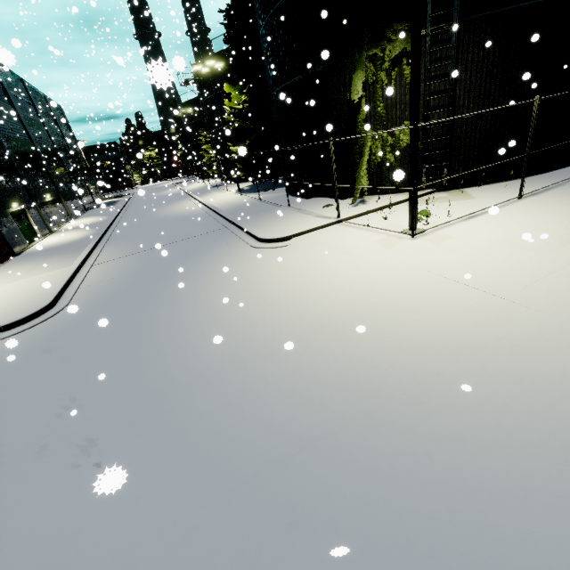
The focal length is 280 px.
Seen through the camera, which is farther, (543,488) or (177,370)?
(177,370)

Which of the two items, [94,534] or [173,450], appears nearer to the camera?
[94,534]

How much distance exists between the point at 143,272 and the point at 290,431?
30.8ft

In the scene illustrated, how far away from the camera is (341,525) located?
2814 mm

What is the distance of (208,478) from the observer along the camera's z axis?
347 centimetres

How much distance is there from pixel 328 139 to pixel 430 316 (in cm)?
1211

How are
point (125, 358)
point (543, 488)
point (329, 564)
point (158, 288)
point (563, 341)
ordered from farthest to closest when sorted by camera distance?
point (158, 288), point (125, 358), point (563, 341), point (543, 488), point (329, 564)

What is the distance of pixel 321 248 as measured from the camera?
976 cm

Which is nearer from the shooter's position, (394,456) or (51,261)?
(394,456)

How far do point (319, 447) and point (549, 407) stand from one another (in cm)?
286

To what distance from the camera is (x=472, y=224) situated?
29.1ft

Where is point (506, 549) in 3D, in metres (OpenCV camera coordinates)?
(1.91, 2.28, 2.46)

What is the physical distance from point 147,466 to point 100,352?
147 inches

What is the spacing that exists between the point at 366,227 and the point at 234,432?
28.3ft

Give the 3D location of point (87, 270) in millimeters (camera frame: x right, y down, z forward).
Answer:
(-8706, -649, 12578)

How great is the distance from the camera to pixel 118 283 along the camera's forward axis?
1047cm

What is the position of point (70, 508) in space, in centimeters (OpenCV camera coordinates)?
(-261, 272, 348)

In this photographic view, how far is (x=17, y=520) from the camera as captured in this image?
3.46 metres

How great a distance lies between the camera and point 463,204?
1086 centimetres

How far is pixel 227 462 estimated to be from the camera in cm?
361

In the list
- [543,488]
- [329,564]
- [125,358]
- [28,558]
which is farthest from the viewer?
[125,358]

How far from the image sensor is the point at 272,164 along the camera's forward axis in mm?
24781

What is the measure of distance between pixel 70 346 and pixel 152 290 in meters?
2.78
